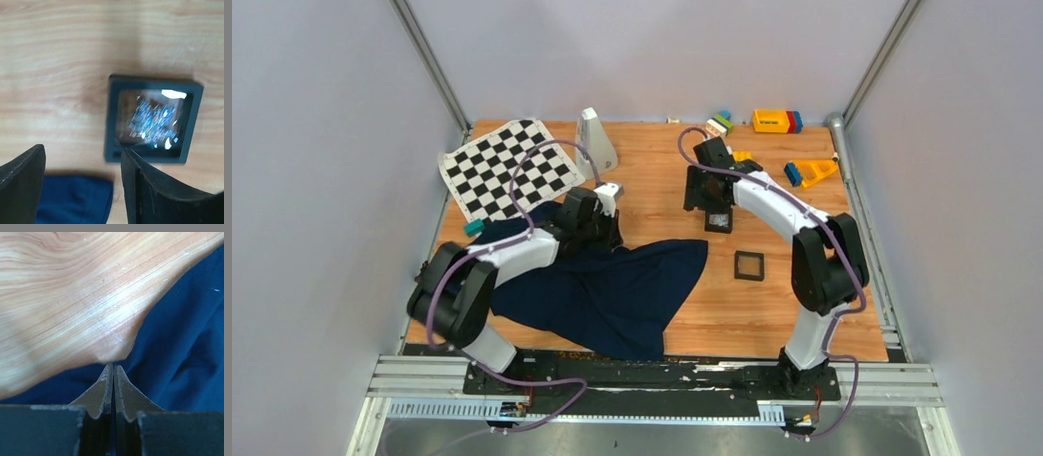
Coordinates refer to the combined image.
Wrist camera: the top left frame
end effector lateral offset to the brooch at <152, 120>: 2.2 inches to the right
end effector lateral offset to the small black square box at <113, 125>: 0.9 inches to the right
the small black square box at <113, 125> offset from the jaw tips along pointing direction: 1.3 inches
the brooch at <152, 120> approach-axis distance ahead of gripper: 1.4 inches
